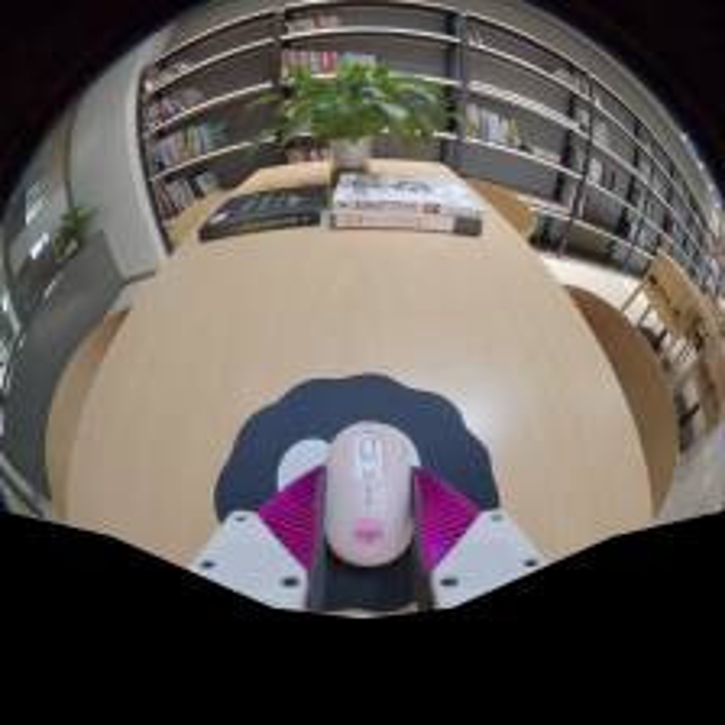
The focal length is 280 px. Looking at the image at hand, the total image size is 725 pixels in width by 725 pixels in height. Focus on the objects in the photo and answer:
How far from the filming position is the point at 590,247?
210.7cm

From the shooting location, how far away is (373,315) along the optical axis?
0.309m

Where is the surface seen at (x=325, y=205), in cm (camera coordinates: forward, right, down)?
(47.4, -7.1, -29.4)

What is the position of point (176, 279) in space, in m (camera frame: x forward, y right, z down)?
(0.377, -0.307, -0.134)

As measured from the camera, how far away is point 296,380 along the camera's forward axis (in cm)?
25.7

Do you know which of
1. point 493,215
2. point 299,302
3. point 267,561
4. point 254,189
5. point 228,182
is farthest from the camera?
point 228,182

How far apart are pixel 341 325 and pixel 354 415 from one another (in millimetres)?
110

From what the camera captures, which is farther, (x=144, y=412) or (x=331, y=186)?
(x=331, y=186)

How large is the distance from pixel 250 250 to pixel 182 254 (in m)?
0.168

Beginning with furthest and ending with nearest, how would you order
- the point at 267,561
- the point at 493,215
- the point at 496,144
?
the point at 496,144
the point at 493,215
the point at 267,561

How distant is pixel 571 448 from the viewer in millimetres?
205

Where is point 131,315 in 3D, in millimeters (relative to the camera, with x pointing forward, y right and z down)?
(330, -370, -73)

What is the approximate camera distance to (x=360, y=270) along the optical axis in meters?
0.365

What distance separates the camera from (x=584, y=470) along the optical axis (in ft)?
0.618

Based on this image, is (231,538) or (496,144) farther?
(496,144)

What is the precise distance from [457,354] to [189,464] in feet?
0.906

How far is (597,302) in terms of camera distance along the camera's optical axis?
0.391 metres

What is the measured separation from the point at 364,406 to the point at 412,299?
154mm

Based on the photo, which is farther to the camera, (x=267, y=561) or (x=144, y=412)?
(x=144, y=412)

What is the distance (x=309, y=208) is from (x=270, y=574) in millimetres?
515

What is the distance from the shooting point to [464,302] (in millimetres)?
325

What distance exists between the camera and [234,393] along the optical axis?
24.7cm

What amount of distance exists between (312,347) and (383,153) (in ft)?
6.530
